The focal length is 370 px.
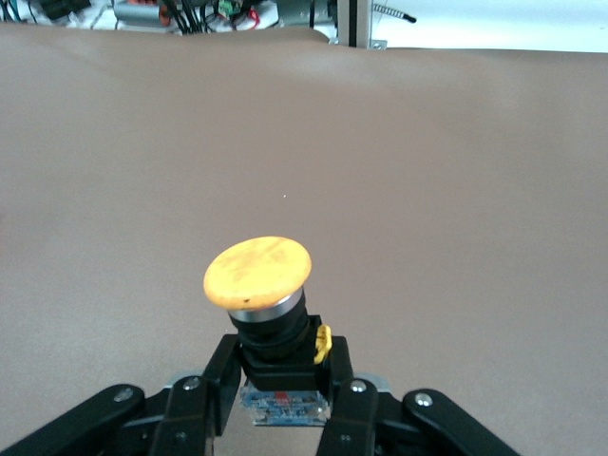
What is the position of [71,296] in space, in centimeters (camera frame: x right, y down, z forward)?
(-19.7, 5.4, 30.6)

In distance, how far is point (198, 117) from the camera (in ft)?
1.44

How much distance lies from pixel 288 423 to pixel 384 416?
0.06m

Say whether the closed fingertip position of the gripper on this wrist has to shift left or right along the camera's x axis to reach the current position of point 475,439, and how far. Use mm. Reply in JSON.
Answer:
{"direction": "right", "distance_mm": 53}

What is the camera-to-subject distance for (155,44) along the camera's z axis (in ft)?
1.85

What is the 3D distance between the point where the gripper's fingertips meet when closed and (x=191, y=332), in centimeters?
13.7

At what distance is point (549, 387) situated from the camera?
23.3cm

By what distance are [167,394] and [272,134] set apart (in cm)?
33.0

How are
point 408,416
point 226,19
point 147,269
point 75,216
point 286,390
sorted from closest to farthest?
point 408,416
point 286,390
point 147,269
point 75,216
point 226,19

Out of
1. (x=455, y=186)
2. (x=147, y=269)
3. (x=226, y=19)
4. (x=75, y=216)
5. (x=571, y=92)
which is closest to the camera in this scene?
(x=147, y=269)

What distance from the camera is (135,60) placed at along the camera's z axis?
538mm

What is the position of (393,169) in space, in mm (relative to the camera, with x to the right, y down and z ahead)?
(85, -61, 359)

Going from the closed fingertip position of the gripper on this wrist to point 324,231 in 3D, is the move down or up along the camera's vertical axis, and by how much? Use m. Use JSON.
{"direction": "up", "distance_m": 0.063}

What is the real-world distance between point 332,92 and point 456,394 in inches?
13.76

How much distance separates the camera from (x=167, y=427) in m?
0.09

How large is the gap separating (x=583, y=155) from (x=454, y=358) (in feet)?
0.82

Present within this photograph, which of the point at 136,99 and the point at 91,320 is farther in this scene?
the point at 136,99

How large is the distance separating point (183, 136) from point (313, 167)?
6.38 inches

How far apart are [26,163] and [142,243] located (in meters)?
0.21

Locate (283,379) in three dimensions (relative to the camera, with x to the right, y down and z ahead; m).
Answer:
(-0.008, 0.053, 0.132)

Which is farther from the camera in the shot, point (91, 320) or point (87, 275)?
point (87, 275)

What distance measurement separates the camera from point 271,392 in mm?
139

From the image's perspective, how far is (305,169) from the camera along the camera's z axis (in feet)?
1.21

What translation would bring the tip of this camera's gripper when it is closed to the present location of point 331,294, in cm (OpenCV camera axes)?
(2.9, -1.4, 12.2)

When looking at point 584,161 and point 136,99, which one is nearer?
point 584,161

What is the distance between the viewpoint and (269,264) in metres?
0.12

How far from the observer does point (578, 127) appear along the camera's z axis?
0.37 m
